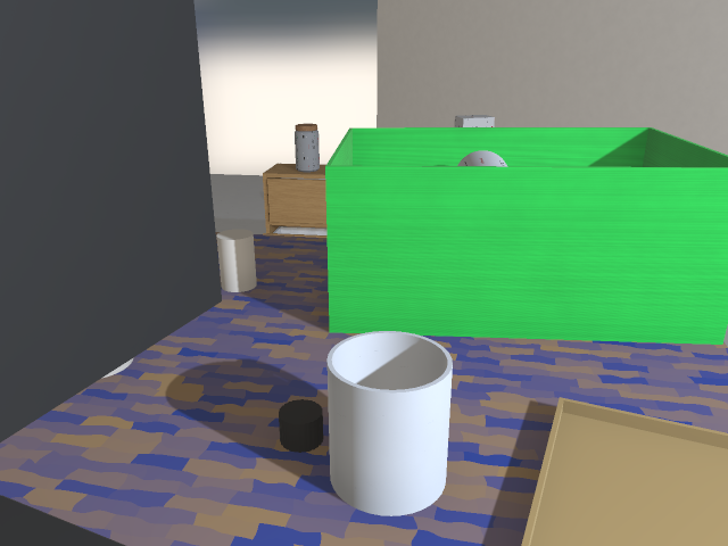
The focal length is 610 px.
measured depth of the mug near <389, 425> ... 14.0 inches.
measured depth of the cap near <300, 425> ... 16.9 inches.
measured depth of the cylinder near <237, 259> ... 27.6 inches.
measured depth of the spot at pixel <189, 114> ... 15.9 inches.
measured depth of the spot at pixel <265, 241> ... 35.3 inches.
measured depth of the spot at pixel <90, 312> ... 13.7 inches.
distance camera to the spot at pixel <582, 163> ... 31.2 inches.
